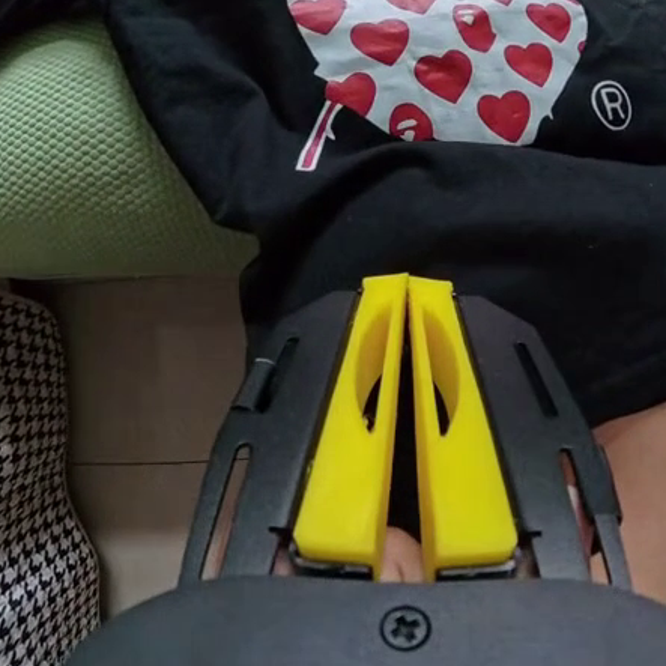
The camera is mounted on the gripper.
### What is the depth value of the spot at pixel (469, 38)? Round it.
About 26 centimetres

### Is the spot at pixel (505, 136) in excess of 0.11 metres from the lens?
Yes

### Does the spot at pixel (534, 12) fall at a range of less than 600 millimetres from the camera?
Yes

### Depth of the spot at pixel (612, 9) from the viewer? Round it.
About 26 centimetres

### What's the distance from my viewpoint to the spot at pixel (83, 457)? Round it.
About 73 centimetres

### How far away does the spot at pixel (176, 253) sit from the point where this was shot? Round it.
About 34 centimetres

